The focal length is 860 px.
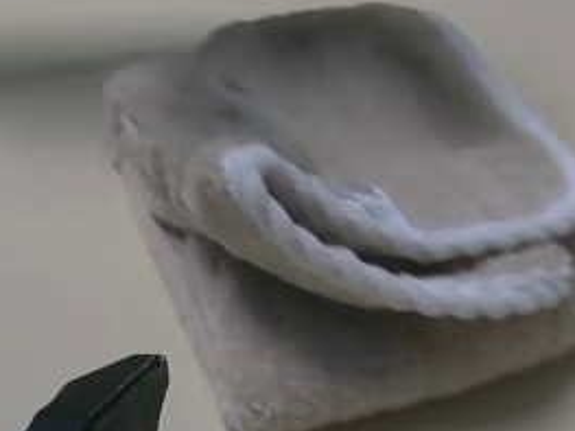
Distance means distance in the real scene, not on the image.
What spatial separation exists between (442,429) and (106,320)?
0.101 metres

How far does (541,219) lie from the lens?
0.246m

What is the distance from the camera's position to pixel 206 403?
0.741 feet

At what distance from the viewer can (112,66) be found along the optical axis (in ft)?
1.230

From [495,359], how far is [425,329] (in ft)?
0.073

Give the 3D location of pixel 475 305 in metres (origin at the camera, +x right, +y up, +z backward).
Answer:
(0.048, -0.023, -0.220)

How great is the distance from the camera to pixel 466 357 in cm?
22.9

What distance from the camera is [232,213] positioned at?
0.205 m

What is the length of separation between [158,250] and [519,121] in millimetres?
124

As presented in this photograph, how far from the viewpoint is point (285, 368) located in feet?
0.747

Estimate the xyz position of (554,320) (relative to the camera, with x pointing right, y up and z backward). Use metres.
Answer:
(0.075, -0.030, -0.238)

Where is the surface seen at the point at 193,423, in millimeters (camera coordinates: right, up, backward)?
(-25, -54, -220)

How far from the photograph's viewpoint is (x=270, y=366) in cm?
22.9

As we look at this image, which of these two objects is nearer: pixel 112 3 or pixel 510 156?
pixel 510 156

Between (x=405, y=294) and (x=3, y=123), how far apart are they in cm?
19.0

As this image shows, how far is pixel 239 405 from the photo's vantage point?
0.222m

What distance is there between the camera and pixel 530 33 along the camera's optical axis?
0.433 meters

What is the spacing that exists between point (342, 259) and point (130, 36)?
227 millimetres

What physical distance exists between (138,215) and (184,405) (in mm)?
85
